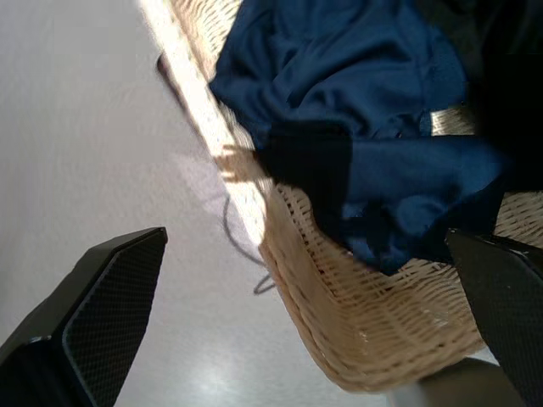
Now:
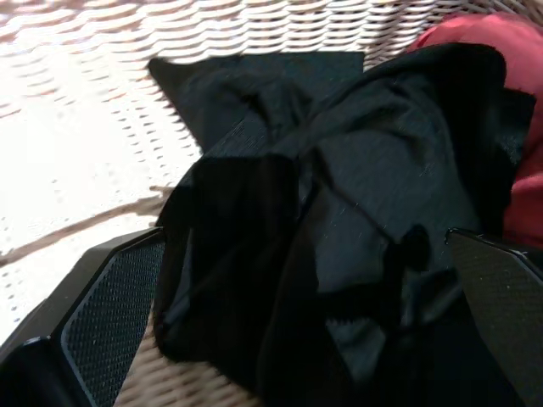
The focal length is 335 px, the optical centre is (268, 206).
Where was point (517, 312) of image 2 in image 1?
on the gripper
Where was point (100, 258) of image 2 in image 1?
on the gripper
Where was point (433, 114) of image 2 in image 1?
out of view
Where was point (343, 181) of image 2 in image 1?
out of view
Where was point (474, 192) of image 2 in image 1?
out of view
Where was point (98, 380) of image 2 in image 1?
on the gripper
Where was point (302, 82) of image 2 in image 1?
out of view
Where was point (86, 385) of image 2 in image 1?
on the gripper
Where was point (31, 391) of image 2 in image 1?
on the gripper
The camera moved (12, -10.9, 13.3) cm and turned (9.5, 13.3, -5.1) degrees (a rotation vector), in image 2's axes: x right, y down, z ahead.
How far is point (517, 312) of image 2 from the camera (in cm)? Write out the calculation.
Match in image 1: it moves with the camera, so can't triangulate
Estimated depth ≈ 7.8 cm
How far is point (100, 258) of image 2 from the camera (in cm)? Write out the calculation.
Match in image 1: it moves with the camera, so can't triangulate
Estimated depth ≈ 7.9 cm
